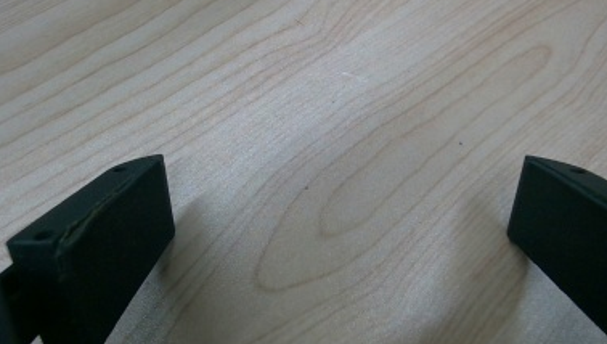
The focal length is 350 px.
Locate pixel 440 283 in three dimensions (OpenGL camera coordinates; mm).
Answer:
(44, -36, -111)

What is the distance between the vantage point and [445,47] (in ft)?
0.490

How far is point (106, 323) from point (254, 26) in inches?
5.10

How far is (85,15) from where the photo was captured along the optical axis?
16.1 centimetres

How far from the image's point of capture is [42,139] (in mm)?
136

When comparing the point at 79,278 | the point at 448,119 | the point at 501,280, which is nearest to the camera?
the point at 79,278

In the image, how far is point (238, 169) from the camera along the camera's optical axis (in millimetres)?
129

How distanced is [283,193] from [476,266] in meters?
0.069

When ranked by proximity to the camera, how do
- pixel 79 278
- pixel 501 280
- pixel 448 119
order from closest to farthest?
pixel 79 278 < pixel 501 280 < pixel 448 119

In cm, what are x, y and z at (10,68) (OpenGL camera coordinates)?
(-12.5, 4.4, -15.0)

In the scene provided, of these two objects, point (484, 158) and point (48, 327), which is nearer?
point (48, 327)

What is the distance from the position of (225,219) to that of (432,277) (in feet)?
0.235

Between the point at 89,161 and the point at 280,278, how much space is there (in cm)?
8.4

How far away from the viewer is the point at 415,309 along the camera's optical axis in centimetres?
10.8

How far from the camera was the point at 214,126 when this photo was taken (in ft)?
0.447

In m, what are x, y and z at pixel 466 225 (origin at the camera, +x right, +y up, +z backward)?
(0.056, -0.018, -0.118)

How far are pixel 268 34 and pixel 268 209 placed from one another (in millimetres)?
81

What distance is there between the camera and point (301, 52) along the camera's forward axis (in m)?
0.150

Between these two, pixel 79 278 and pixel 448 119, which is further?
pixel 448 119

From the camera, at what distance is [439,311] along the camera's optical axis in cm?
10.8

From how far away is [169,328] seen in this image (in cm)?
10.8

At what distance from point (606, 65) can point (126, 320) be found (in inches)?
8.22

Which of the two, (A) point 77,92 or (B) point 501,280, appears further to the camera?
(A) point 77,92
